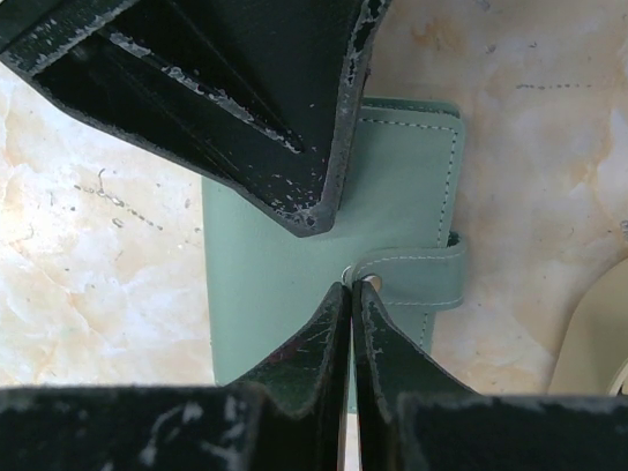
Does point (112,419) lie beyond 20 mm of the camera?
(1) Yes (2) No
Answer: 1
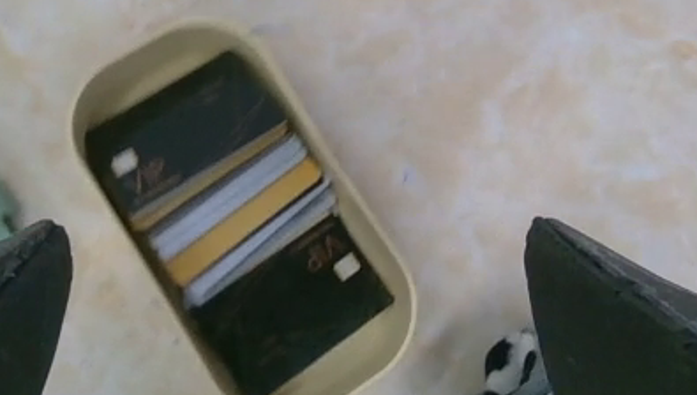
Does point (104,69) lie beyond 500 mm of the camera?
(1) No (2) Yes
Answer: 1
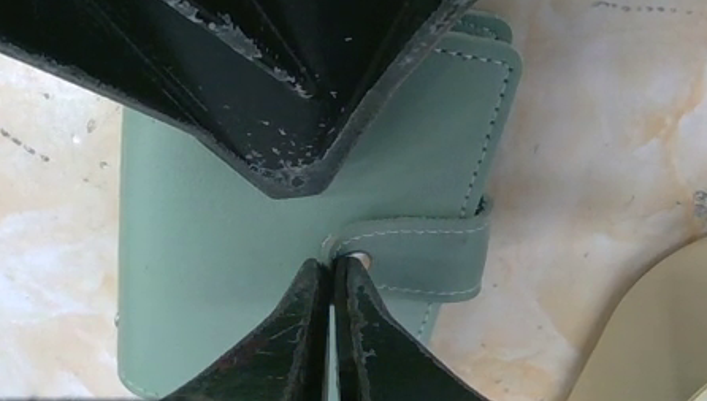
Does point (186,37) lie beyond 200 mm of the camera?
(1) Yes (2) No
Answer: 2
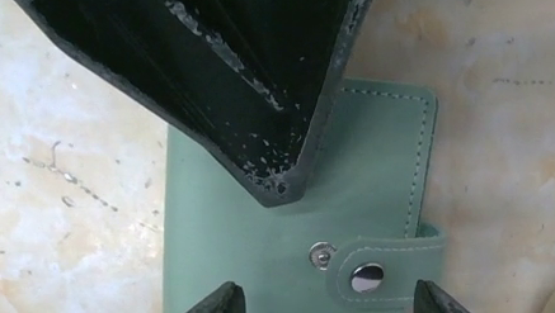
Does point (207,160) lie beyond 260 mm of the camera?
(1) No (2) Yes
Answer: 1
